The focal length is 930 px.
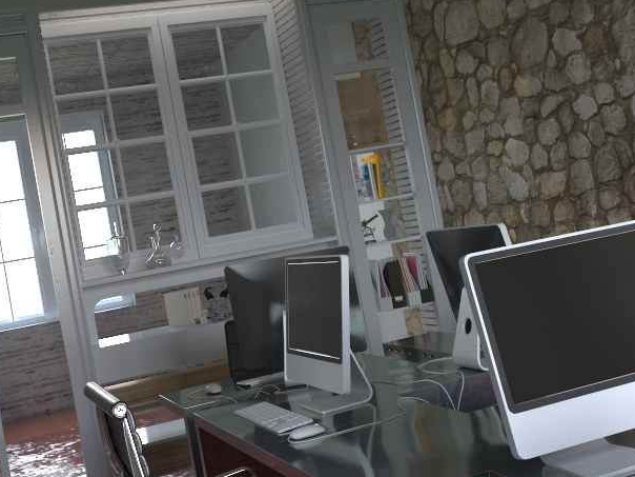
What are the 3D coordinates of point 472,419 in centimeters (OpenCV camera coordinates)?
(41, 49, 258)

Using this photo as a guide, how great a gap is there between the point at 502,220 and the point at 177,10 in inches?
88.4

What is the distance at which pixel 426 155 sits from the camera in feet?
18.4

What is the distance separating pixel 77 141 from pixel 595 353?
3.81m

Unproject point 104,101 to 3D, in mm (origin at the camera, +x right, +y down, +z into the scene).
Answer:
(-1225, -787, 5259)

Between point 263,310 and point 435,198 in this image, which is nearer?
point 263,310

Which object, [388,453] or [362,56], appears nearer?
[388,453]

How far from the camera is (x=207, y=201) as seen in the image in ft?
18.0

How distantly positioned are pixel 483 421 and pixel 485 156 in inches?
110

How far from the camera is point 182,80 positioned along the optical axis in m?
5.44

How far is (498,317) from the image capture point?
1940 millimetres

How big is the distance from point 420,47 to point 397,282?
4.57ft

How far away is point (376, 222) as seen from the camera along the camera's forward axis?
21.3 ft

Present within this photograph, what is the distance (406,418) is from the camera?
271cm

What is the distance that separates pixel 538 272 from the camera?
200 centimetres

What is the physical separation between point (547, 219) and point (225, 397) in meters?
2.06

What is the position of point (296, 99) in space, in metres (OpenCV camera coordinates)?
(-0.12, -0.83, 5.57)

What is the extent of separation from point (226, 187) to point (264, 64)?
80 centimetres

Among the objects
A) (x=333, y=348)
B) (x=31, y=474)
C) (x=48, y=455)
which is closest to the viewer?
(x=333, y=348)

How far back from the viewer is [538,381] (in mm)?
1941

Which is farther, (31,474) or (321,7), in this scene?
(31,474)

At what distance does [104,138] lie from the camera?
5.25m

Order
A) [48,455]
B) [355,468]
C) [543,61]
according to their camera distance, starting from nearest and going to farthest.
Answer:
[355,468], [543,61], [48,455]
